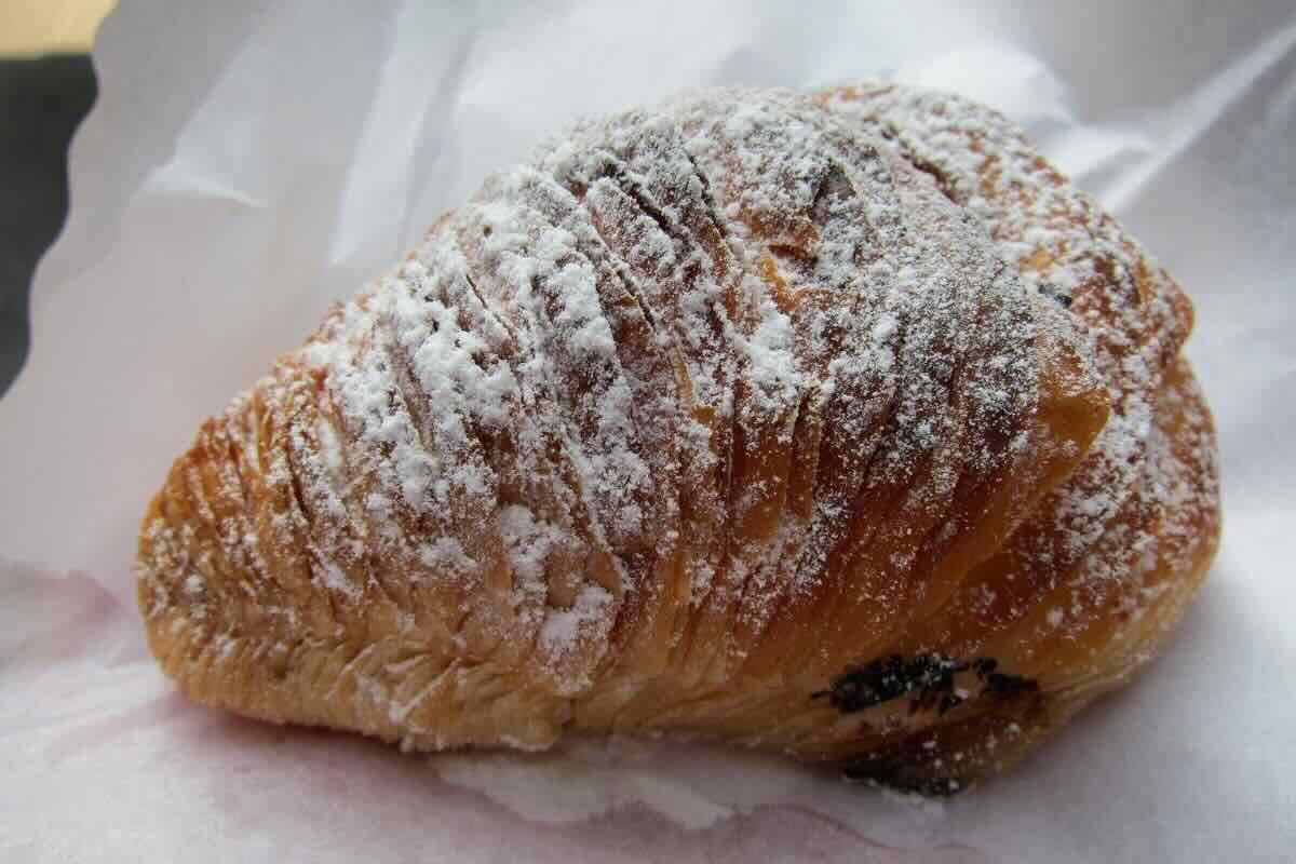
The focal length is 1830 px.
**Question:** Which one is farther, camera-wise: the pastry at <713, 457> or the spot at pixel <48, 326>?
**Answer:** Depth comparison of the pastry at <713, 457> and the spot at pixel <48, 326>: the farther is the spot at pixel <48, 326>.

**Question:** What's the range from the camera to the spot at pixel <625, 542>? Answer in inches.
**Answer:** The spot at pixel <625, 542> sits 8 inches from the camera.

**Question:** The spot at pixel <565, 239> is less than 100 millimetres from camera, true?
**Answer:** no

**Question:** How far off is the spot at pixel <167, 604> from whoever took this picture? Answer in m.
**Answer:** The distance between the lens and the spot at pixel <167, 604> is 0.21 metres.

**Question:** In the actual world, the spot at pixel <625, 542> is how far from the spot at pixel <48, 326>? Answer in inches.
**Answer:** Measured in 3D, the distance from the spot at pixel <625, 542> to the spot at pixel <48, 326> is 3 inches.

